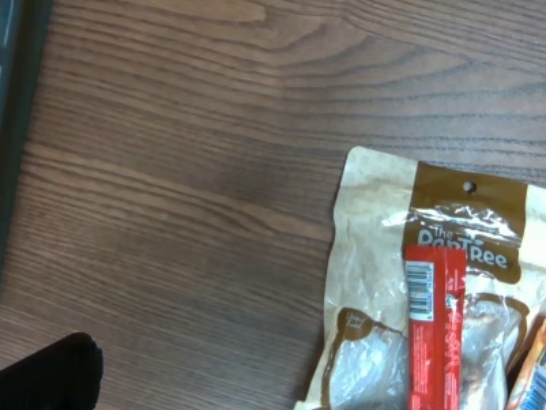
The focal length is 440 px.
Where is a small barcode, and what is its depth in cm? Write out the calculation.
Pixel: (421, 270)
Endpoints: (420, 262), (420, 319)
Apparent span = 319 - 262 = 57 px
True span: about 3.2 cm
Depth = focal length * true span / apparent span = 440 * 3.2 / 57 = 24.7 cm
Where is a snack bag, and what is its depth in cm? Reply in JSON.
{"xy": [409, 203], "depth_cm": 26.5}
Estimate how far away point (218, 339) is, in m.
0.295
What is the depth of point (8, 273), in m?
0.301
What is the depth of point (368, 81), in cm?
27.7
